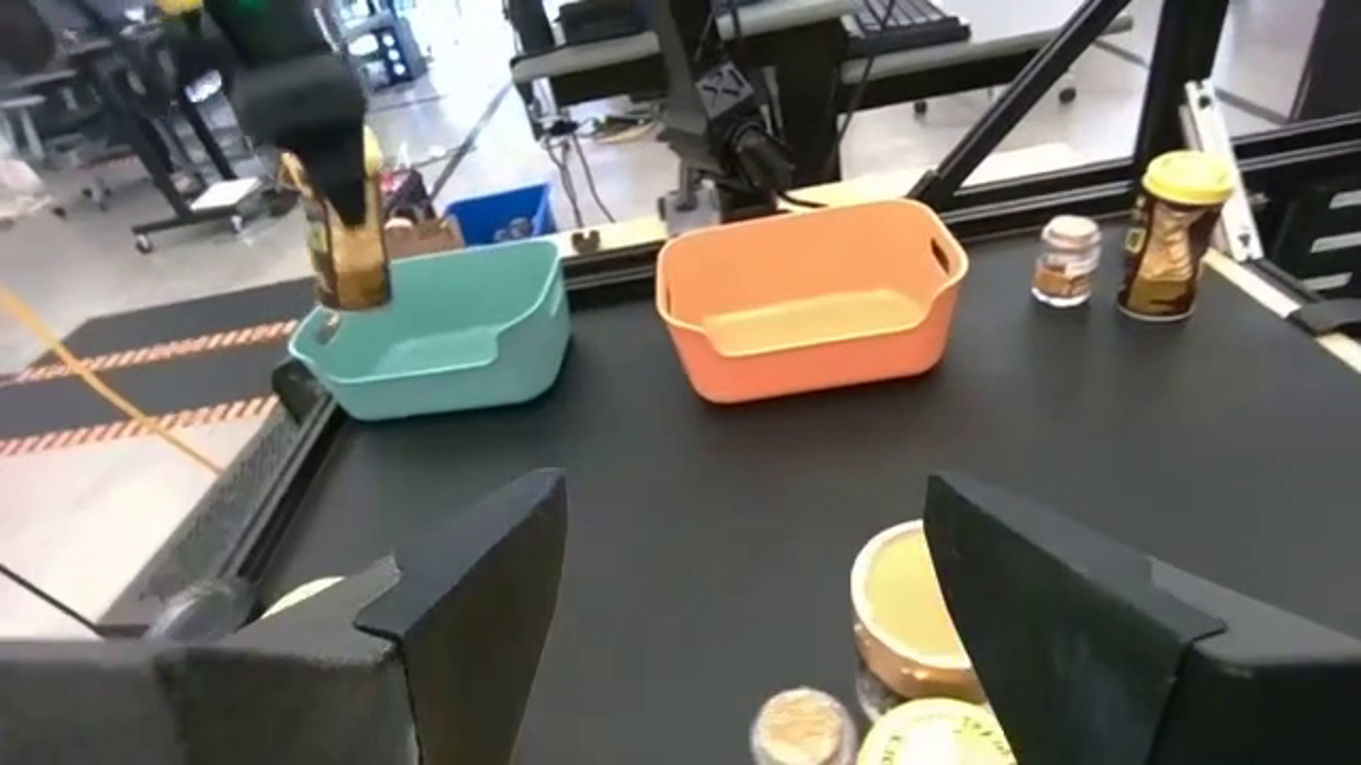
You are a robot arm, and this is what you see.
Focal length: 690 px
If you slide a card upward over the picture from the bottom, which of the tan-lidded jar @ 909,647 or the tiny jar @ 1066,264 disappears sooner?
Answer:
the tan-lidded jar
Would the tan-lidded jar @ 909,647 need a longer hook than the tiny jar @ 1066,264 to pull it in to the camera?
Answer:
no
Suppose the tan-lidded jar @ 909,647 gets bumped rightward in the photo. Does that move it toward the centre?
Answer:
no
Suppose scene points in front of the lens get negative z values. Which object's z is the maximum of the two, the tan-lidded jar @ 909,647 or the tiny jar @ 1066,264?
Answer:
the tan-lidded jar
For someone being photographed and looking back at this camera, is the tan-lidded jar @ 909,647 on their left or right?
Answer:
left
